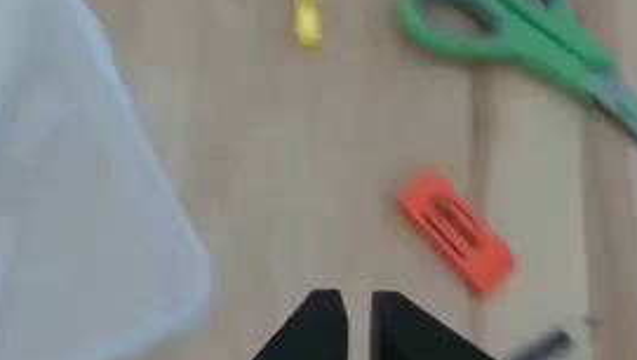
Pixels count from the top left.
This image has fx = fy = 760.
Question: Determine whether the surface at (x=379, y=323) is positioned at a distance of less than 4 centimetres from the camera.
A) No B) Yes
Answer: A

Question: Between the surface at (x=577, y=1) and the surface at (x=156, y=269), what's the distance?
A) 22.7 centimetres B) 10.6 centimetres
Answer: A

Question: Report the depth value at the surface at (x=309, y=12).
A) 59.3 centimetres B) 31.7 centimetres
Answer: B

